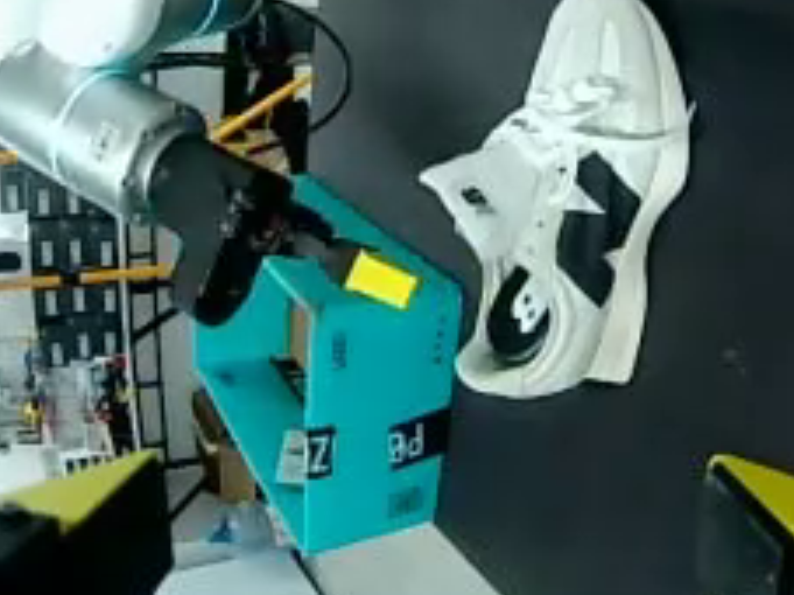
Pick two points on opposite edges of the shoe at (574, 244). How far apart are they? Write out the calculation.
Physical size ≈ 23.1 cm
Edges: (538, 61), (601, 380)
Apparent size = sqrt((601 - 538)^2 + (380 - 61)^2) = 325 px
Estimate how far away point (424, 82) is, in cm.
73.2
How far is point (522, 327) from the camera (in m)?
0.49
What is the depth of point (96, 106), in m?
0.48
